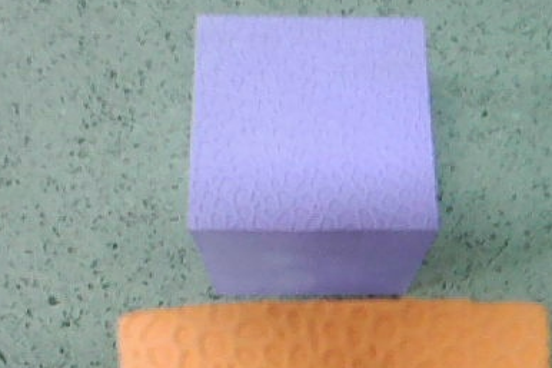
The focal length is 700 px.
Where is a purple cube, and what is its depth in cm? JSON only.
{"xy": [312, 155], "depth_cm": 17.1}
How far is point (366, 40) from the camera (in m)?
0.182
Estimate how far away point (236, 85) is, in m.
0.177
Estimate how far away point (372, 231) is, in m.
0.167
